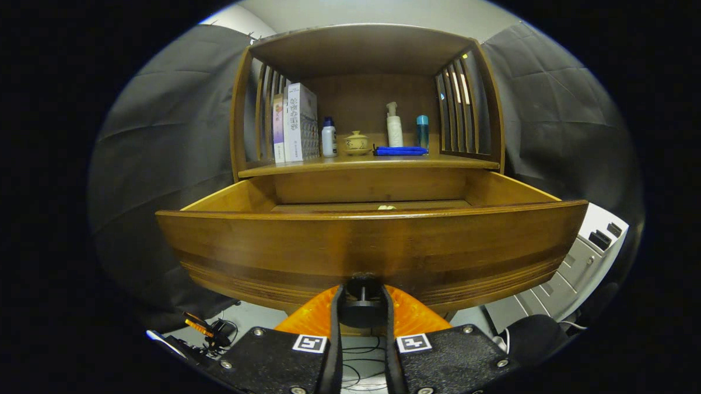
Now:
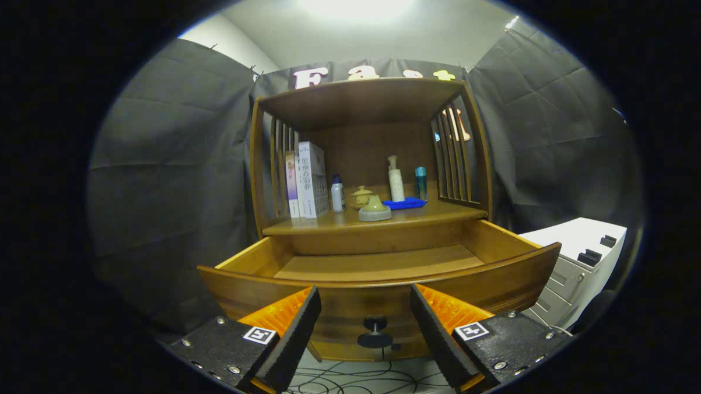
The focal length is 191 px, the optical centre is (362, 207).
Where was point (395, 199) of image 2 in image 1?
[392, 145]
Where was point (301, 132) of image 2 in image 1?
[293, 80]
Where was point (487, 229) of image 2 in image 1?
[498, 180]
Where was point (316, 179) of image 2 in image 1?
[306, 121]
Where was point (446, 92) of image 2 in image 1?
[455, 46]
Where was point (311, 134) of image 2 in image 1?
[303, 82]
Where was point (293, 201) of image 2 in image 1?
[279, 144]
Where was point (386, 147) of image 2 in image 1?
[386, 98]
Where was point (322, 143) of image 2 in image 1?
[315, 89]
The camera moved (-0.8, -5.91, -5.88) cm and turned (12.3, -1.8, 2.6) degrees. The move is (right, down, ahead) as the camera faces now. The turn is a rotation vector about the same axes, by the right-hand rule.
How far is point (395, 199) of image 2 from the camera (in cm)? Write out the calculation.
Match in image 1: (392, 145)
Lens distortion: too large to triangulate
Depth by eye: about 64.4 cm
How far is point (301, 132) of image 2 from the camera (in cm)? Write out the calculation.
Match in image 1: (293, 80)
Lens distortion: too large to triangulate
Depth by eye: about 68.8 cm
